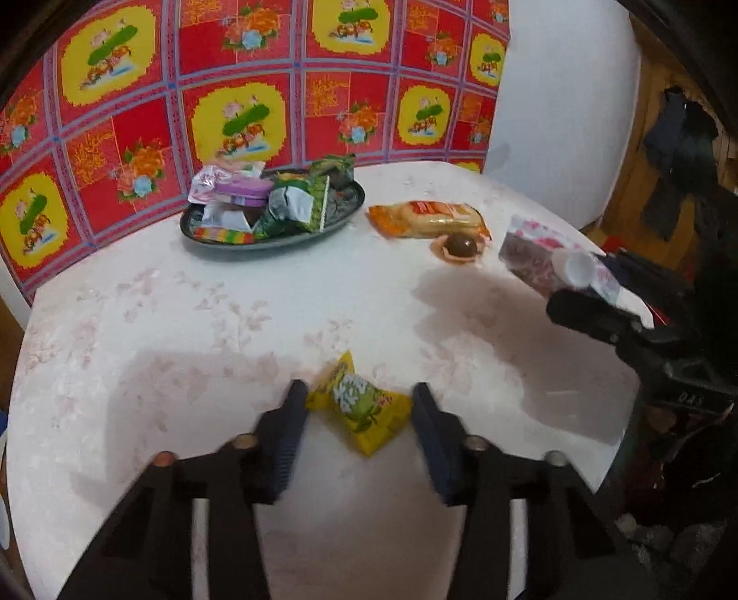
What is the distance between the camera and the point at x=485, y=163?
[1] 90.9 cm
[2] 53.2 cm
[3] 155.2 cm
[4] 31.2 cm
2
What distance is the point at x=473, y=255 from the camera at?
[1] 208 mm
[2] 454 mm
1
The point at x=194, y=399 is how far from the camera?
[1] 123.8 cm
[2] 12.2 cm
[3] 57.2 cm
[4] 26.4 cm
2
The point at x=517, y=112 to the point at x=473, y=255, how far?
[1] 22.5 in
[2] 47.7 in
1
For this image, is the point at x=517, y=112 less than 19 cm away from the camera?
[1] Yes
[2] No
2
